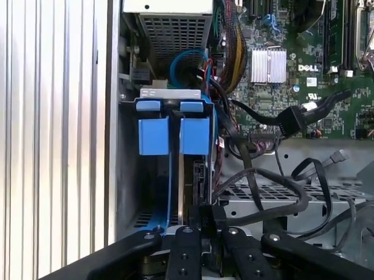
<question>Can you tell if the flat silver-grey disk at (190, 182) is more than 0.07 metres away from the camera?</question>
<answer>yes</answer>
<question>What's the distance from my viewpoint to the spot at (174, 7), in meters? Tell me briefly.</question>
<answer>Somewhere near 0.164 metres.</answer>
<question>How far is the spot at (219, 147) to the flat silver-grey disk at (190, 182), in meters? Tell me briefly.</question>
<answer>Roughly 0.090 metres.</answer>
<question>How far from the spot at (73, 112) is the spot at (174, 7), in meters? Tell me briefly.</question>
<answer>They're about 0.231 metres apart.</answer>
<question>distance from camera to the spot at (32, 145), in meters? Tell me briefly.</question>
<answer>Its depth is about 0.330 metres.</answer>
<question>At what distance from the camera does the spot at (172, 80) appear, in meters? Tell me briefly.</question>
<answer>It's 0.239 metres away.</answer>
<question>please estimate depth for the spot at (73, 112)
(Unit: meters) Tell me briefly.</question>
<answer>Around 0.331 metres.</answer>
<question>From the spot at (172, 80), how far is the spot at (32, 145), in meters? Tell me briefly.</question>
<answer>~0.232 metres</answer>
